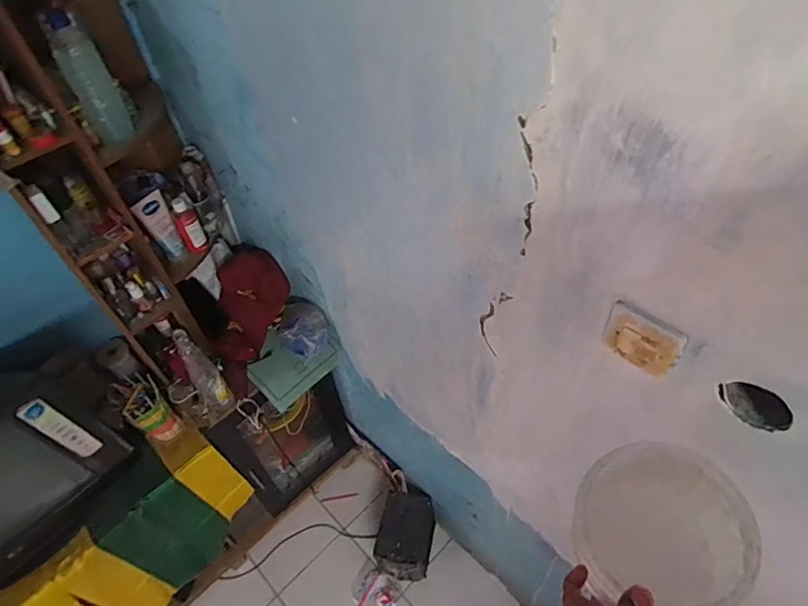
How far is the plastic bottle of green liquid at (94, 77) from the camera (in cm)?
92.2
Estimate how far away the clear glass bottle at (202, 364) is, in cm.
123.2
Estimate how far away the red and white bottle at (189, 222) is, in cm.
122.6
